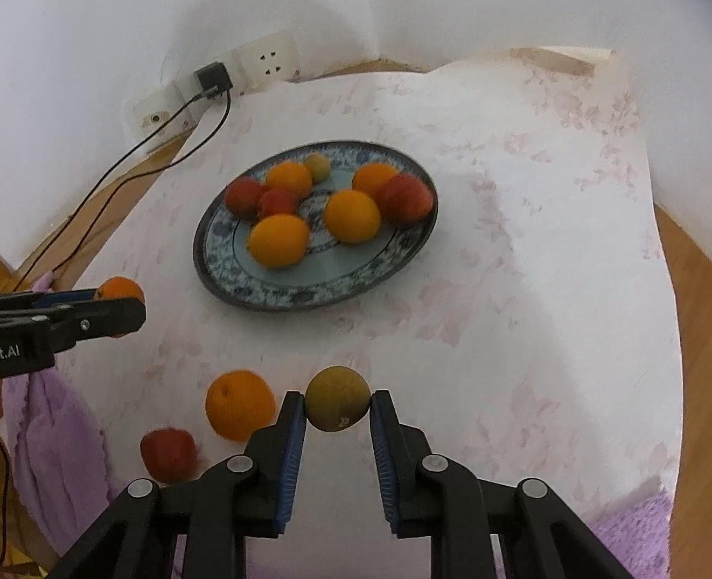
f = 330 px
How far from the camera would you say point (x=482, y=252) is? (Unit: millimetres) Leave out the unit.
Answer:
202
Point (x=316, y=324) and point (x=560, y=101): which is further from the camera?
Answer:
point (x=560, y=101)
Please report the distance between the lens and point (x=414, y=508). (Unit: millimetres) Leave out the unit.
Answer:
63
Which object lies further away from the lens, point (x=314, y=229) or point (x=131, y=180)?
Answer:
point (x=131, y=180)
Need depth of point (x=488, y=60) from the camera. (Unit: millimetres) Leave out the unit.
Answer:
282
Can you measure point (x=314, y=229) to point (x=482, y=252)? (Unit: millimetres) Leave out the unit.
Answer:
115
